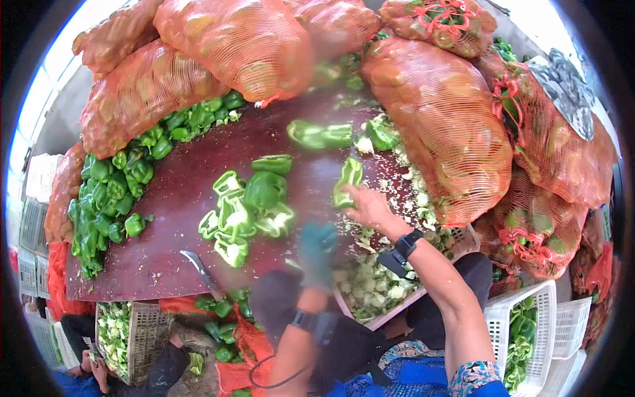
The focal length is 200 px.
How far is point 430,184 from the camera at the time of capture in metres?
0.462

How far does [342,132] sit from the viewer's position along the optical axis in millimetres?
587

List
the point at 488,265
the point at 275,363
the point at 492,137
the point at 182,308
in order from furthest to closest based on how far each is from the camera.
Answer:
the point at 182,308 > the point at 488,265 > the point at 492,137 > the point at 275,363

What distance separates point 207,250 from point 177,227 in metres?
0.148

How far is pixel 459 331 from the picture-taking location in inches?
8.12

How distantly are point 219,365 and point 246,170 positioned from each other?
2.629ft

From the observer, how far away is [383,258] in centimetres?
38.2

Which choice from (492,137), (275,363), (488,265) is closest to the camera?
(275,363)

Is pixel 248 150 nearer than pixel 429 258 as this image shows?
No

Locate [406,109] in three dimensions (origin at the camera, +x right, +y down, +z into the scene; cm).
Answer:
(24.5, -27.1, 46.6)

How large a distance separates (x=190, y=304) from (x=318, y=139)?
0.838 m

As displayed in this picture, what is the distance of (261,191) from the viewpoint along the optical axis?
46.5 centimetres

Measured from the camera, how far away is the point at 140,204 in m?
0.576

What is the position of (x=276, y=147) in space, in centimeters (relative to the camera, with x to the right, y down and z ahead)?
(-13.1, -20.3, 63.5)

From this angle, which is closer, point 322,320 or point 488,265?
point 322,320

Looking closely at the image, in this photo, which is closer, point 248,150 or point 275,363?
point 275,363

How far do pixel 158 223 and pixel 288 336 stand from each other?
0.570 m

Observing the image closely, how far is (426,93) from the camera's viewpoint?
39.5 cm

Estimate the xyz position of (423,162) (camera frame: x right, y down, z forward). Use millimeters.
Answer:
(283, -123, 476)

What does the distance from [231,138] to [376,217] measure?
55.5 centimetres

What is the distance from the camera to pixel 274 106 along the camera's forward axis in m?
0.706

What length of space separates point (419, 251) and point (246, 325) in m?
0.641

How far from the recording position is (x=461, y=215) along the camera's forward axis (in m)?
0.392
